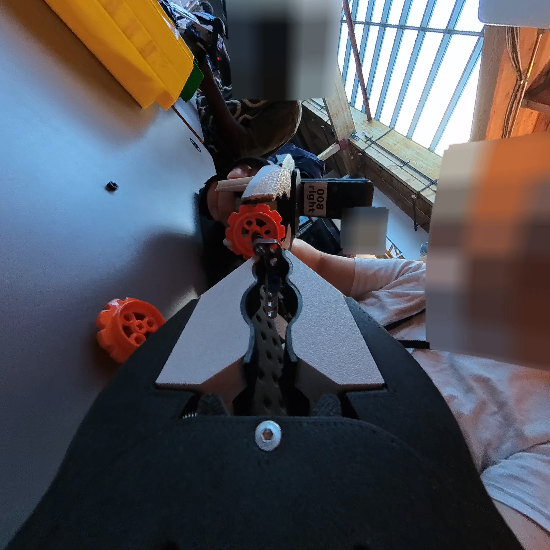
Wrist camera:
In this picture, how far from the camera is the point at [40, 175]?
Approximately 142 millimetres

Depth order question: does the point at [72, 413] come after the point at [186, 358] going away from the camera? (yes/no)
Yes

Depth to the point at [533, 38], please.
Approximately 1918 millimetres

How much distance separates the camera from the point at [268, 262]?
Approximately 132 millimetres

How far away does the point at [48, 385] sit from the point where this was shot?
Approximately 93 millimetres

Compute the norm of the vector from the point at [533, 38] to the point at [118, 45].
Approximately 3308 millimetres

